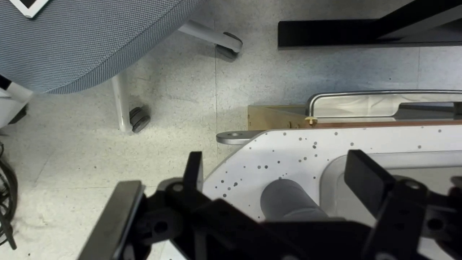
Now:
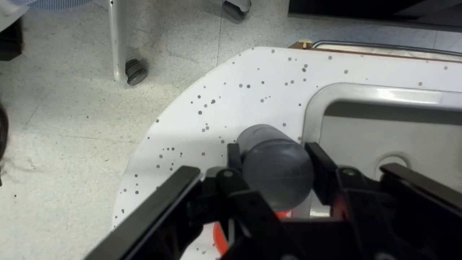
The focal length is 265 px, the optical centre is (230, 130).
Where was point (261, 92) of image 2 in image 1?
[278, 171]
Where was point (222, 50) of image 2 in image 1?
[219, 88]
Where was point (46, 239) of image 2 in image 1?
out of view
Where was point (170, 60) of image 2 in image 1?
[171, 103]
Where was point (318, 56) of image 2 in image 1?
[325, 133]
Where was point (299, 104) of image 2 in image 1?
[314, 177]
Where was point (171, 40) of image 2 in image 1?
[170, 84]
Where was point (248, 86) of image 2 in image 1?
[266, 166]
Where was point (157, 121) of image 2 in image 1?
hidden
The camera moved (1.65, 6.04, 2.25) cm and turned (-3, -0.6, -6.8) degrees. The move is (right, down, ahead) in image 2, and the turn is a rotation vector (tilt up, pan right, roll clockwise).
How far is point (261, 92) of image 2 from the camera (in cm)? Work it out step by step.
Match in image 1: (278, 171)
Lens distortion: small
Corrected for the turn = (278, 171) rotated by (3, 0.6, 6.8) degrees = (276, 163)
Disparity in y = 163 - 92 = 71 px
Pixels from centre = 163 - 130 = 33 px
Depth = (focal length * move down - pixels from centre * move ahead) / disparity = (265 * 6.04 - 33 * 2.25) / 71 = (1600.6 - 74.25) / 71 = 1526.35 / 71 = 21.5 cm
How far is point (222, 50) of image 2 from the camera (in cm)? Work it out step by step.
Match in image 1: (219, 88)
Lens distortion: small
Corrected for the turn = (219, 88) rotated by (3, 0.6, 6.8) degrees = (228, 73)
Disparity in y = 73 - 50 = 23 px
Pixels from centre = 73 - 130 = -57 px
Depth = (focal length * move down - pixels from centre * move ahead) / disparity = (265 * 6.04 - (-57) * 2.25) / 23 = (1600.6 - (-128.25)) / 23 = 1728.85 / 23 = 75.2 cm
